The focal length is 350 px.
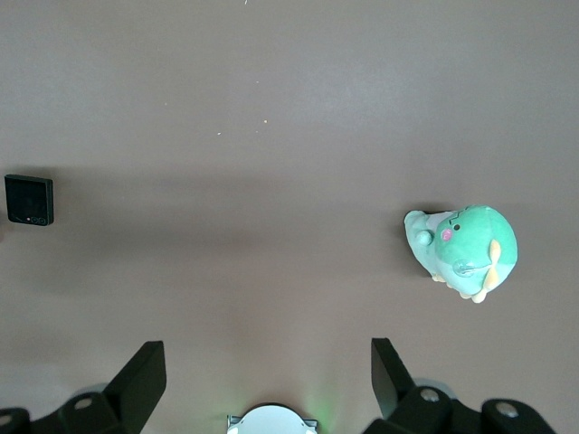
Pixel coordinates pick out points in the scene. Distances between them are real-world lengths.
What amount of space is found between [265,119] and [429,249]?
33.1 centimetres

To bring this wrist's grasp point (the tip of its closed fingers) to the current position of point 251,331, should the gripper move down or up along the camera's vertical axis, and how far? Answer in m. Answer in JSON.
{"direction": "down", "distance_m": 0.159}

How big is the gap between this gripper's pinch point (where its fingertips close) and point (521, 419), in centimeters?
10.2

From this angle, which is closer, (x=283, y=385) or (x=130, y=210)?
(x=130, y=210)

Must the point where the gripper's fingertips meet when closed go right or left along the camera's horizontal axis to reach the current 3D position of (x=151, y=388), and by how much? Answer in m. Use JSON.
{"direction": "left", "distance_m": 0.044}

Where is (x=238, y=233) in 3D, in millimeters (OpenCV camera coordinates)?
(-95, 27, 628)

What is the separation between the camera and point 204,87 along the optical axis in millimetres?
567

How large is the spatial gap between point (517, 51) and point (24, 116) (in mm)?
809

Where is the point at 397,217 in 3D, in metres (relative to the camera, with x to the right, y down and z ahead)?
(0.186, -0.002, 0.617)

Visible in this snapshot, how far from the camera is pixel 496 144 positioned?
582 mm

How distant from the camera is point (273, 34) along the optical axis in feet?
1.792

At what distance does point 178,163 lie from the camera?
598 mm

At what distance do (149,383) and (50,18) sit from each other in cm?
64.6

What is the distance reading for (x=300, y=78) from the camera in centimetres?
56.1

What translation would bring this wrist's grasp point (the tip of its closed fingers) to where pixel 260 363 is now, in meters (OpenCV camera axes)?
(-0.052, 0.228, 0.530)

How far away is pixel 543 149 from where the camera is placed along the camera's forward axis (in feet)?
1.912

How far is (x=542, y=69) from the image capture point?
21.73 inches

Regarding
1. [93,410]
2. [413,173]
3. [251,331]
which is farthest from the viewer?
[251,331]

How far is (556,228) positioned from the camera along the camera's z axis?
0.616m

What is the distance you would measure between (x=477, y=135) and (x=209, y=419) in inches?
29.70

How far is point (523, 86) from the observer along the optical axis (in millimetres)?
559

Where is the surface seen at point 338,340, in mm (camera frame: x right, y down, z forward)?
(91, 237, 679)

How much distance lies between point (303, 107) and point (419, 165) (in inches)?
8.60

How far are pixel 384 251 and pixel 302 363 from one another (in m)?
0.277

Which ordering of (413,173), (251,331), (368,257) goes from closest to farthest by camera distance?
(413,173), (368,257), (251,331)

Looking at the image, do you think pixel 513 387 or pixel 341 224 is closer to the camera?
pixel 341 224

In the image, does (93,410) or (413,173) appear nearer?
(93,410)
